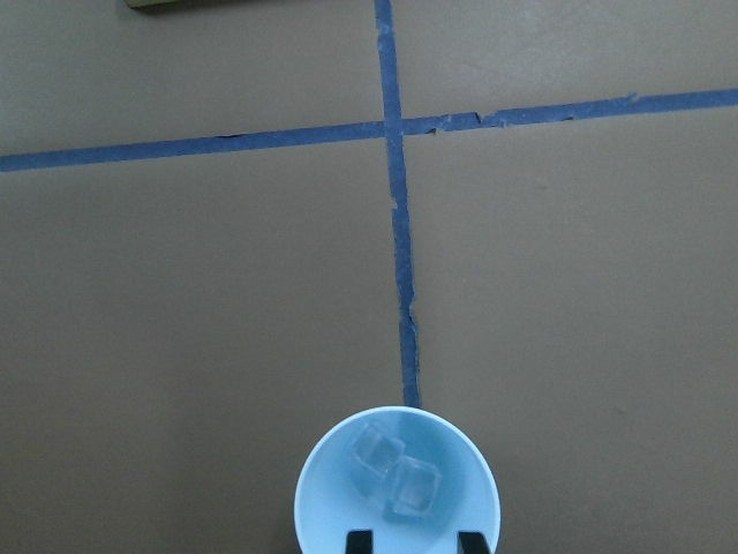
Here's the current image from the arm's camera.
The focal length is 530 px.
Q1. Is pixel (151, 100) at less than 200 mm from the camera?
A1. no

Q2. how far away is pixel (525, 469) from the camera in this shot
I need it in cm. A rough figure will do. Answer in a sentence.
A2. The distance from the camera to pixel (525, 469) is 28 cm.

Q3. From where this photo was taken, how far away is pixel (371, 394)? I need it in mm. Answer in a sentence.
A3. Pixel (371, 394) lies at roughly 289 mm from the camera.

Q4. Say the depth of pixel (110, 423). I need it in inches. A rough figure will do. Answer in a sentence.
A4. From the viewpoint of this photo, pixel (110, 423) is 12 in away.

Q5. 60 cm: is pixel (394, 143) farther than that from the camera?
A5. no

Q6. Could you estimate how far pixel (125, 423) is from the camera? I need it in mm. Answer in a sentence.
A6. Measured from the camera, pixel (125, 423) is 297 mm away.

